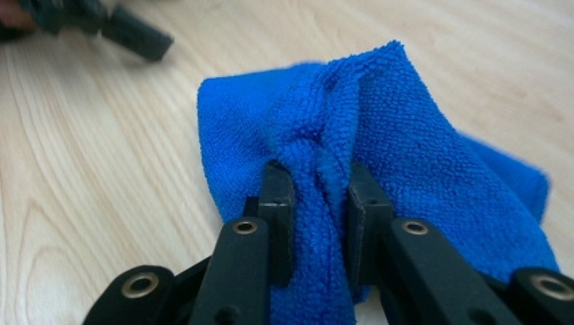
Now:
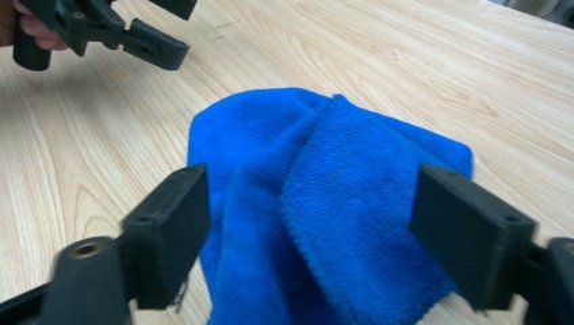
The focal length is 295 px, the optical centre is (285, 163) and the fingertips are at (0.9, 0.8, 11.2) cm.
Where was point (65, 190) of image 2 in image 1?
[11, 207]
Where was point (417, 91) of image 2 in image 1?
[460, 84]
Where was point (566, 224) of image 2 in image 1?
out of view
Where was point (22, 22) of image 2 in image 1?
out of view
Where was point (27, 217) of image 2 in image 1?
out of view
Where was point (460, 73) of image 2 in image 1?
[514, 62]
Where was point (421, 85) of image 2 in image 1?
[465, 76]
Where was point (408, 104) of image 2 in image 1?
[449, 102]
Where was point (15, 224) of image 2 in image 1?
out of view
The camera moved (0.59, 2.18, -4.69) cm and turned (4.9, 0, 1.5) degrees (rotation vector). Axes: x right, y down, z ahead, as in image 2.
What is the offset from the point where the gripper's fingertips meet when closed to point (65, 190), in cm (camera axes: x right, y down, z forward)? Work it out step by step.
In image 1: (11, 207)
Lens distortion: small
Corrected for the turn = (11, 207) rotated by (-4.9, 0, -1.5) degrees = (8, 241)
Disparity in x = 8 - 65 = -57 px
Pixels from centre = 8 - 285 = -277 px
Depth = (focal length * move right - pixels from centre * move ahead) / disparity = (295 * 0.59 - (-277) * (-4.69)) / (-57) = (174.05 - 1299.13) / (-57) = -1125.08 / (-57) = 19.7 cm
Right of the camera ~ -14.9 cm
Down from the camera ~ 1.8 cm
Offset = (right, down, depth) - fingertips = (-14.9, 1.8, 19.7) - (0.9, 0.8, 11.2) = (-15.8, 1.0, 8.5) cm
Between the fingers? no
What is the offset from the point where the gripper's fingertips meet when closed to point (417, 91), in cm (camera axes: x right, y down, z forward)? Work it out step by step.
In image 1: (460, 84)
Lens distortion: small
Corrected for the turn = (460, 84) rotated by (-4.9, 0, -1.5) degrees = (455, 106)
Disparity in x = 455 - 417 = 38 px
Pixels from centre = 455 - 285 = 170 px
Depth = (focal length * move right - pixels from centre * move ahead) / disparity = (295 * 0.59 - 170 * (-4.69)) / 38 = (174.05 - (-797.3)) / 38 = 971.35 / 38 = 25.6 cm
Right of the camera = (x - centre x) * depth / focal length = (417 - 285) * 25.6 / 295 = 11.5 cm
Down from the camera = (y - centre y) * depth / focal length = (91 - 163) * 25.6 / 295 = -6.2 cm
Offset = (right, down, depth) - fingertips = (11.5, -6.2, 25.6) - (0.9, 0.8, 11.2) = (10.6, -7.0, 14.4) cm
Between the fingers? no
